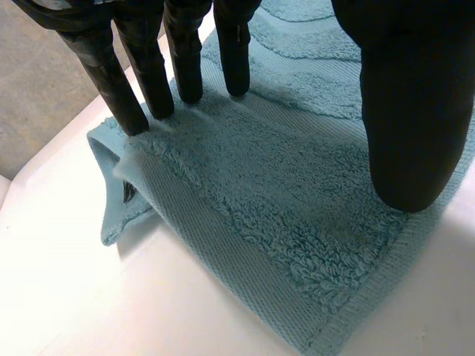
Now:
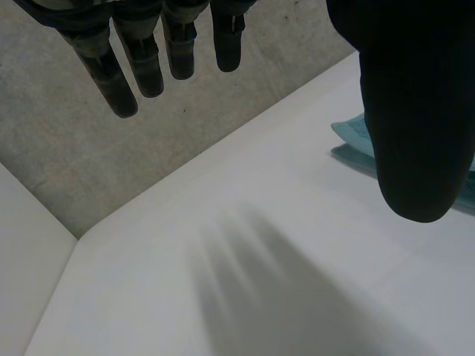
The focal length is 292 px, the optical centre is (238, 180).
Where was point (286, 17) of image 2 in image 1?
out of view
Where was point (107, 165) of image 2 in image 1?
[21, 92]
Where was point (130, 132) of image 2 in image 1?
[37, 49]
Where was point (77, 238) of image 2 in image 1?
[10, 179]
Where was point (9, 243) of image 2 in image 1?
out of view
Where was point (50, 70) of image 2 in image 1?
out of view
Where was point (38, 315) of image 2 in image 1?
out of view
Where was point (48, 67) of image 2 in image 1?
out of view
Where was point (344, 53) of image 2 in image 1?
out of view
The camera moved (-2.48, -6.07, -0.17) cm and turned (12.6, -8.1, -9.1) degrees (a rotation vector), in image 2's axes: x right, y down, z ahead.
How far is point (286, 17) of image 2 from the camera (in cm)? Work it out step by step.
In image 1: out of view, so can't triangulate
Depth ≈ 65.5 cm
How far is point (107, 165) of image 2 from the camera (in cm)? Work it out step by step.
In image 1: (21, 92)
Lens distortion: small
With the camera's turn undone = (21, 92) rotated by (-12.6, 8.1, 9.1) degrees = (97, 137)
Disparity in y = 137 - 165 = -28 px
Pixels from centre = 137 - 180 = -43 px
Depth = (focal length * move down - pixels from centre * move ahead) / disparity = (292 * (-6.07) - (-43) * (-0.17)) / (-28) = (-1772.44 - 7.31) / (-28) = -1779.75 / (-28) = 63.6 cm
